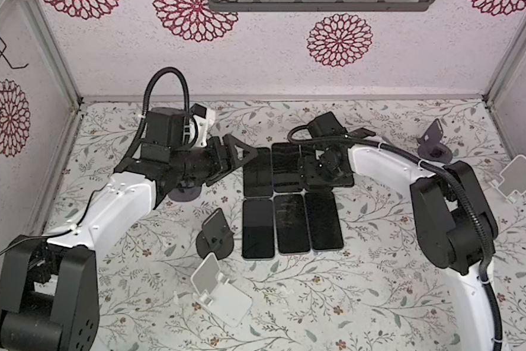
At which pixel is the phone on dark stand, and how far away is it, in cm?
(257, 212), 100.1 cm
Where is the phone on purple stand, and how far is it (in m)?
(257, 178), 1.080 m
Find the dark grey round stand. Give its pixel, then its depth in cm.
(217, 237), 91.0 cm
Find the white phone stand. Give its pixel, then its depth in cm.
(231, 303), 87.4 cm
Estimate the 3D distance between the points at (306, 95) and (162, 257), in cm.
61.2
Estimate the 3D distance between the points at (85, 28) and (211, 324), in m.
0.77
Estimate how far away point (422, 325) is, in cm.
85.0
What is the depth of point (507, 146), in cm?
120.4
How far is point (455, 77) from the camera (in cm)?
124.0
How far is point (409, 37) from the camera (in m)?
1.14
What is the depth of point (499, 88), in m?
1.23
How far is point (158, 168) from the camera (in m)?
0.66
